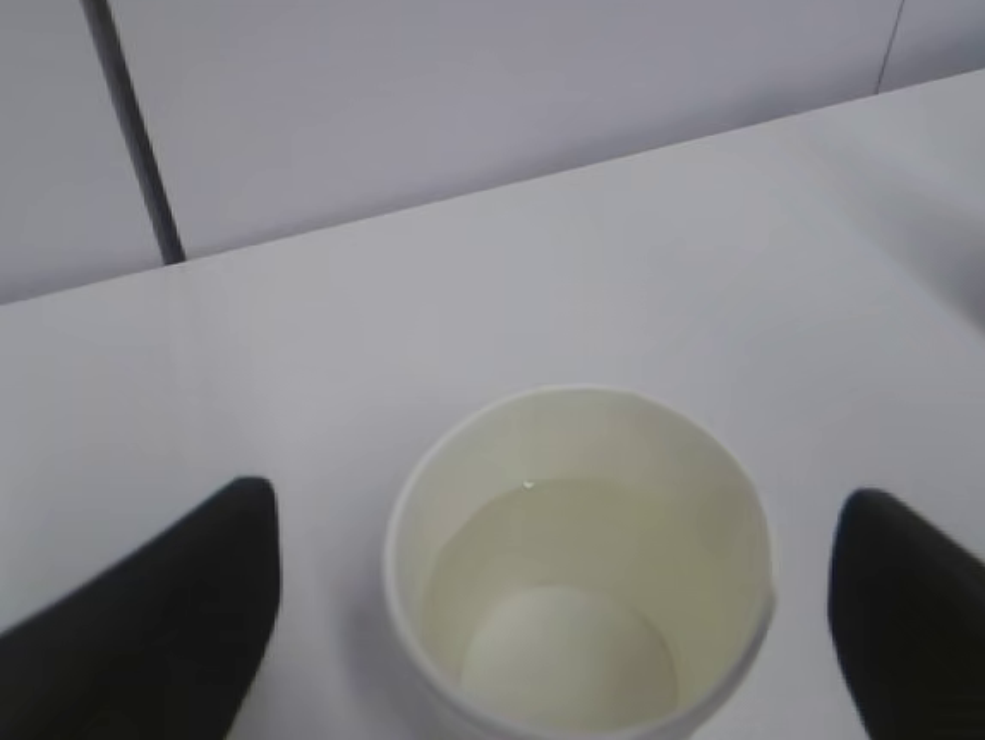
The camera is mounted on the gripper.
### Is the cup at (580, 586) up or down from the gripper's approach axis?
down

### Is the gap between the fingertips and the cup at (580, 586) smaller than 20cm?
yes

